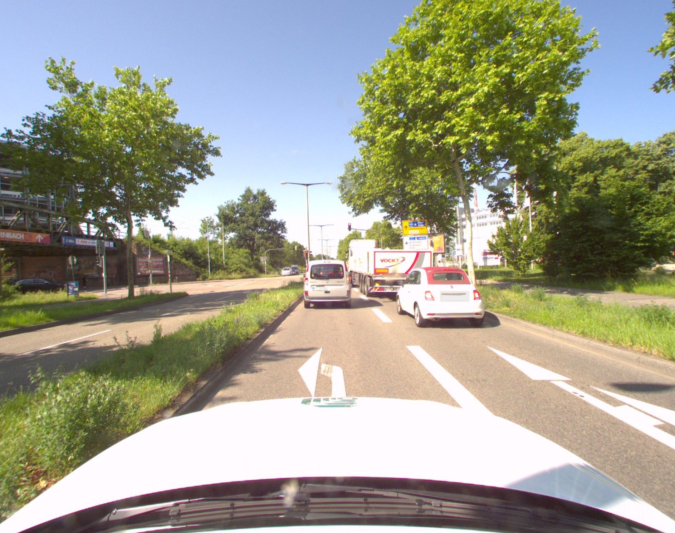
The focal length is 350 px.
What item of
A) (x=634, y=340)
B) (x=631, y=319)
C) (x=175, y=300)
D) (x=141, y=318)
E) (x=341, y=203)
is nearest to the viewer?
(x=634, y=340)

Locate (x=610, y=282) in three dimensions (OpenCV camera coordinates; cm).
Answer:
(1255, 73, 1650)

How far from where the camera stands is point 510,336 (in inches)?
287

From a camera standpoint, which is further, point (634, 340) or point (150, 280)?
point (150, 280)

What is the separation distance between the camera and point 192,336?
6.43m

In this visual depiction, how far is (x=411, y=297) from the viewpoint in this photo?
9.37 meters

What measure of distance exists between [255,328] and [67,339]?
5495mm

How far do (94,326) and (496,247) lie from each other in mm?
26620

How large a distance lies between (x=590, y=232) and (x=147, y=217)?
26.3 meters

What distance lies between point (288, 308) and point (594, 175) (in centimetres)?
5470

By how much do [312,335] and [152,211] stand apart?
2027 cm

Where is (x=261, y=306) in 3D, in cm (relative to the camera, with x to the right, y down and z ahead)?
(-247, 127, 1105)

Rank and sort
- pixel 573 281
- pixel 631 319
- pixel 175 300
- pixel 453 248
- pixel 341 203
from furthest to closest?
pixel 453 248 > pixel 341 203 > pixel 175 300 > pixel 573 281 > pixel 631 319

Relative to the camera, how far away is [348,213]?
3005 centimetres

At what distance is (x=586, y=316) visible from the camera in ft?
26.0

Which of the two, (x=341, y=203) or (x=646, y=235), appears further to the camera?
(x=341, y=203)

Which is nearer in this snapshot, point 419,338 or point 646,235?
point 419,338

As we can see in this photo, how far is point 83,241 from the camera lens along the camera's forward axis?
40.9m

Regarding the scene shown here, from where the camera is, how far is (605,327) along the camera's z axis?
6.26 m

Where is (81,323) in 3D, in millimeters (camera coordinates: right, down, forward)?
(-9097, 2001, 11926)

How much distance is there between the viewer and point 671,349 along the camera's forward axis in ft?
16.5

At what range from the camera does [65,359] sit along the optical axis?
6.34m

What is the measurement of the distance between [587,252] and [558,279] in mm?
3578
